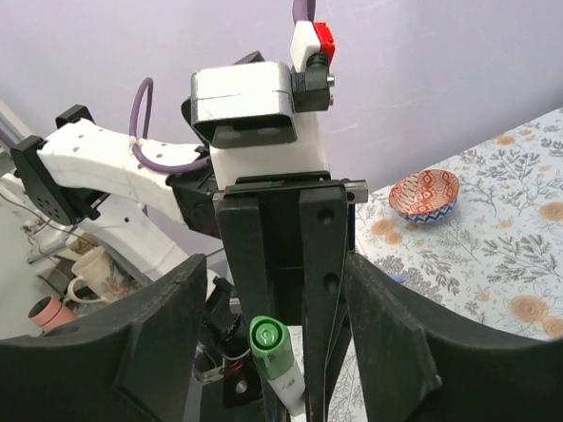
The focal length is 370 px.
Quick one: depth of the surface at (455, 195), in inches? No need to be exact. Around 24 in
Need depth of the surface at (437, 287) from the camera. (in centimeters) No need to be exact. Around 55 cm
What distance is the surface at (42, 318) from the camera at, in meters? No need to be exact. Around 0.79 m
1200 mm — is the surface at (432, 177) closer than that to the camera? Yep
